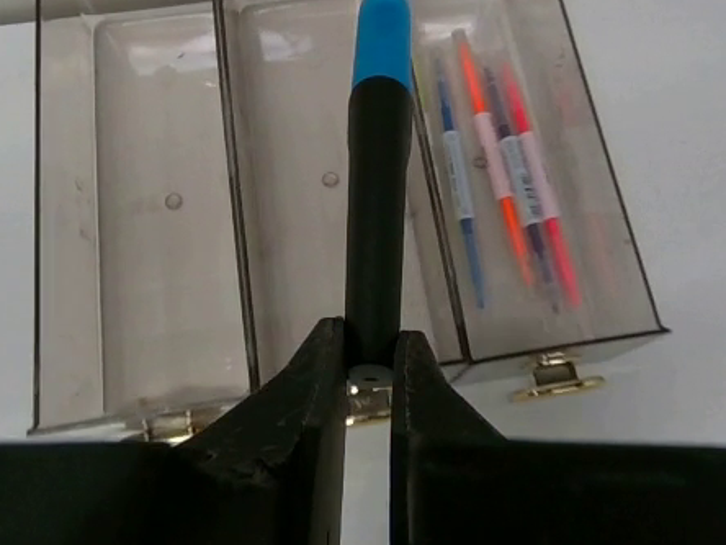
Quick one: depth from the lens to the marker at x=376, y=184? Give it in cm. 15.2
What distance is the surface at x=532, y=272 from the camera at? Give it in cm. 31.0
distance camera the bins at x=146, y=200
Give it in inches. 12.8
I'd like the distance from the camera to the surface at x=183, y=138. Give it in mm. 335
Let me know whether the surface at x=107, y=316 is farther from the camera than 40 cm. no
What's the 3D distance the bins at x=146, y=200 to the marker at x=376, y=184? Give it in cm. 20.5
